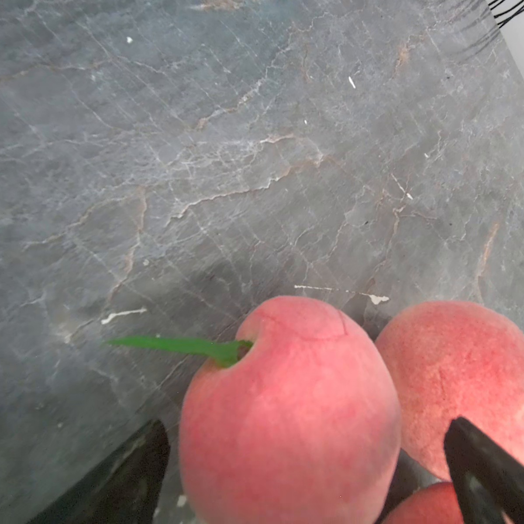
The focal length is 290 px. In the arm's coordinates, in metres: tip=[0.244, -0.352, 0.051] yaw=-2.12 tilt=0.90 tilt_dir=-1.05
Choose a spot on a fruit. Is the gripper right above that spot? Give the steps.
Fruit: at (291, 419)
Spot straight below the gripper: (305, 430)
Gap right in the picture ≈ -0.016 m
Gap up in the picture ≈ 0.008 m
Picture right, in the arm's axes = (cos(yaw), sin(yaw)) = (cos(-2.12), sin(-2.12)) = (-0.522, -0.853)
Picture up, in the arm's axes = (-sin(yaw), cos(yaw)) = (0.853, -0.522)
Move = gap right · picture right + gap up · picture up = -0.016 · (-0.522, -0.853) + 0.008 · (0.853, -0.522) = (0.015, 0.009) m
Target = tip + move = (0.244, -0.352) + (0.015, 0.009) = (0.259, -0.343) m
Distance to move = √(0.015² + 0.009²) = 0.017 m
Lined up (within 0.02 m)? 0.017 < 0.02, so yes
